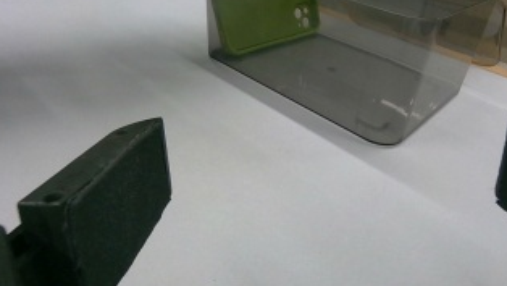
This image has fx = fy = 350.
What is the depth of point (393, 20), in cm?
22.1
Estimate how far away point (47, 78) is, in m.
0.294
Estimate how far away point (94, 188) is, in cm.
6.2
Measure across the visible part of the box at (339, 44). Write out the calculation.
Real span ≈ 24.6 cm
Edge pixels: (209, 14), (465, 74)
Apparent span = √((465 - 209)² + (74 - 14)²) = 263 px
